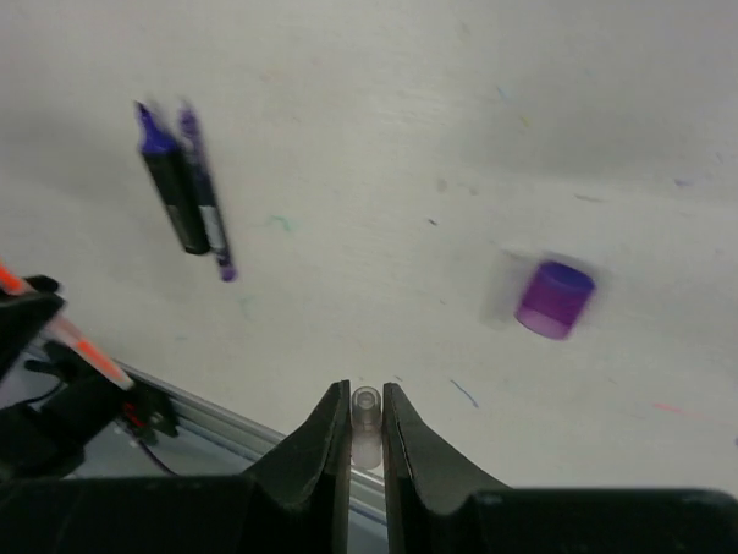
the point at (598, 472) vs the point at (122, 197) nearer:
the point at (598, 472)
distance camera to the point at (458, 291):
25 cm
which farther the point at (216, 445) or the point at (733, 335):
the point at (216, 445)
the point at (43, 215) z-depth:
41 cm
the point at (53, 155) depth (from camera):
35 cm
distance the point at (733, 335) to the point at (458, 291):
12 cm
